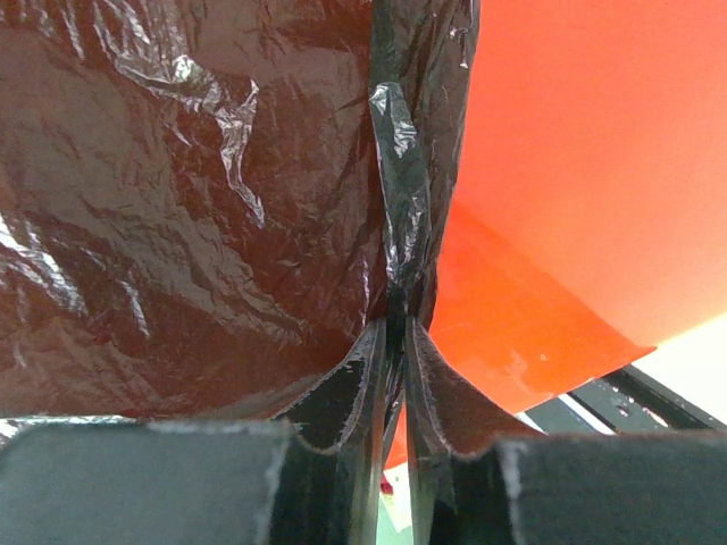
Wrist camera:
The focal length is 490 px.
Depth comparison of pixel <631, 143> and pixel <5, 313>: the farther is pixel <631, 143>.
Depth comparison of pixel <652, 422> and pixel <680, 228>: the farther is pixel <652, 422>.
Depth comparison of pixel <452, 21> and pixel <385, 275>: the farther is pixel <385, 275>.
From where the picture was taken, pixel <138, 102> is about 98 mm away.
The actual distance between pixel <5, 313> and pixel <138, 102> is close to 53 mm.
